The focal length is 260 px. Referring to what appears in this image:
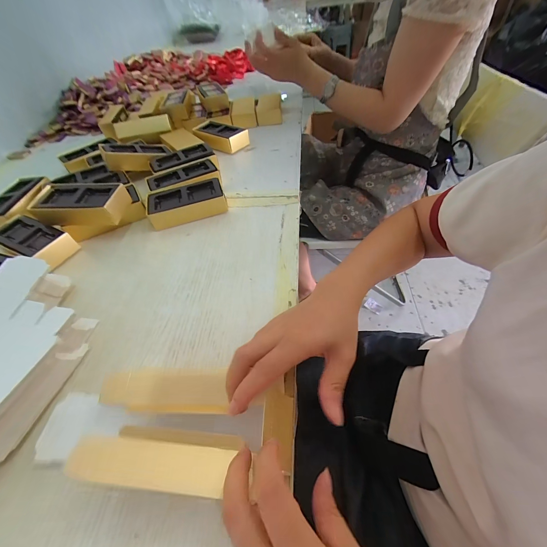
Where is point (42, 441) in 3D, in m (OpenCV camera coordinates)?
(-0.194, 0.141, 0.216)

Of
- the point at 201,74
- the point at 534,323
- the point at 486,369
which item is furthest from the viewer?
the point at 201,74

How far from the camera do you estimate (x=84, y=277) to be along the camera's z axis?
1.129ft

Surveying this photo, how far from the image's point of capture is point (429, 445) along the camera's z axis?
0.858 ft

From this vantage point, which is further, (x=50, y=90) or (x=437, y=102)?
(x=50, y=90)

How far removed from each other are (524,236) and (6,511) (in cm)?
45.7

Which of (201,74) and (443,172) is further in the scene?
(201,74)

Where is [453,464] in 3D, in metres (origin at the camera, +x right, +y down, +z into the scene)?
(0.161, 0.172, 0.231)

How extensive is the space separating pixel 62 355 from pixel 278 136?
52.6 centimetres

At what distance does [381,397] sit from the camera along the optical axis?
35.4cm

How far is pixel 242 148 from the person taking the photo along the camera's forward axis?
1.757 feet

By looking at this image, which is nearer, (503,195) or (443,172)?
(503,195)

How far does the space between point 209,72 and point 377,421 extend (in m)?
1.175

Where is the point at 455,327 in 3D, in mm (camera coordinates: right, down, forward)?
(707, 212, 1004)

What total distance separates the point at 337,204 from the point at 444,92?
1.028 ft

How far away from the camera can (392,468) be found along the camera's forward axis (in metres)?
0.275

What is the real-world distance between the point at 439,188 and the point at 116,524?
0.936 meters

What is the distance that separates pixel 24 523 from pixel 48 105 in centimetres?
93.6

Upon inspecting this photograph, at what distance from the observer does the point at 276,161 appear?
49.3cm

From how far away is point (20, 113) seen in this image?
25.87 inches

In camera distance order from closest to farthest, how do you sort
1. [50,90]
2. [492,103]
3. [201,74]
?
[492,103] → [50,90] → [201,74]

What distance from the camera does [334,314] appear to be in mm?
226

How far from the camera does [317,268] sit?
1.131 meters
